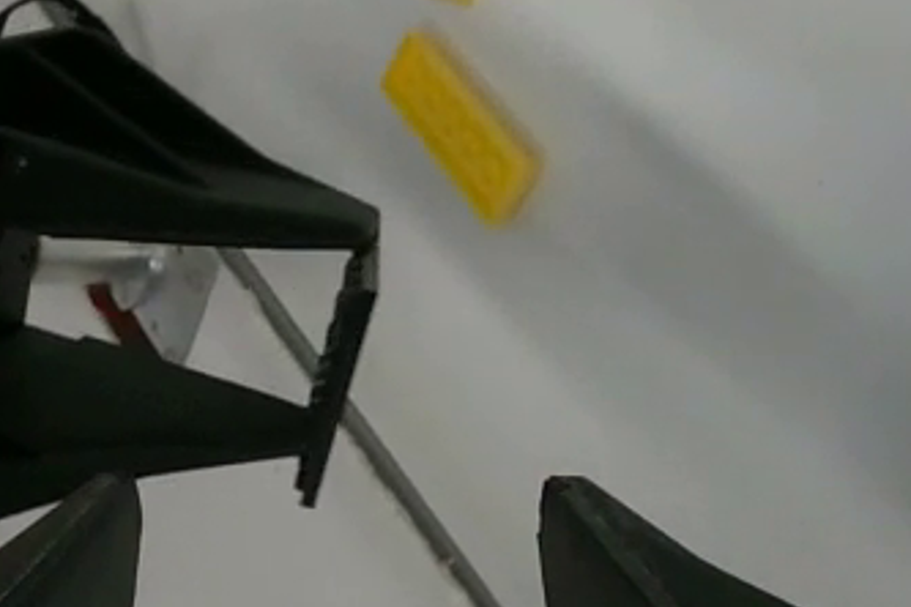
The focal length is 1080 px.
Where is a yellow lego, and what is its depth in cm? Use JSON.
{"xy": [441, 102], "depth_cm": 46.0}
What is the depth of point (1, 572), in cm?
10.6
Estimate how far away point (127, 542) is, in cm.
14.3
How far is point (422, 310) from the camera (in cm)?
49.3
